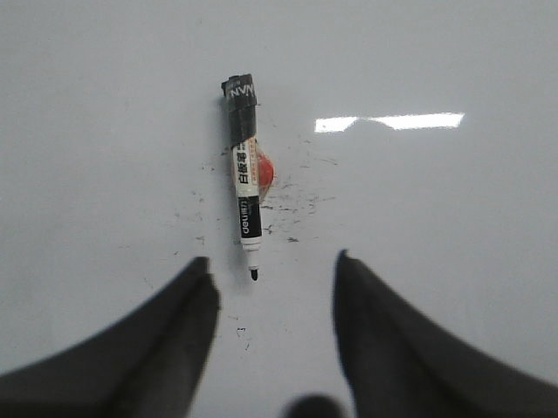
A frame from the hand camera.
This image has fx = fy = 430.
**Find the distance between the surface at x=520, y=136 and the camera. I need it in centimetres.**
30.3 cm

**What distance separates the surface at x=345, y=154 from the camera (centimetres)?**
30.8 cm

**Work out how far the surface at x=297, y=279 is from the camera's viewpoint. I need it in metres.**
0.322 m

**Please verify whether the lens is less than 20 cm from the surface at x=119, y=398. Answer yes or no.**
Yes

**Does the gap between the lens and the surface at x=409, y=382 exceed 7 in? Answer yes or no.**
No

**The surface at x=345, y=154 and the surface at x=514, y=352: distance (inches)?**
7.6 in

